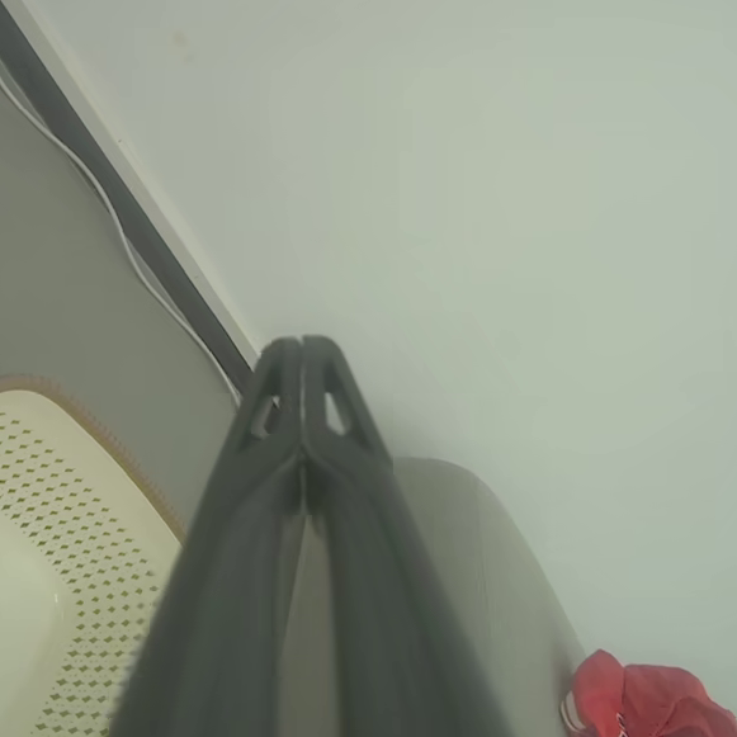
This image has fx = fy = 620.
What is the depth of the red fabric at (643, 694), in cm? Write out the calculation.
Actual span: about 13.1 cm
Opposite edges: (572, 694), (707, 694)
Span in pixels = 707 - 572 = 135 px
Distance = focal length * actual span / span in pixels = 620 * 13.1 / 135 = 60.2 cm
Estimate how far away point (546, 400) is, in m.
0.88
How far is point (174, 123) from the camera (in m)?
0.76
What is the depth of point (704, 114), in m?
0.64
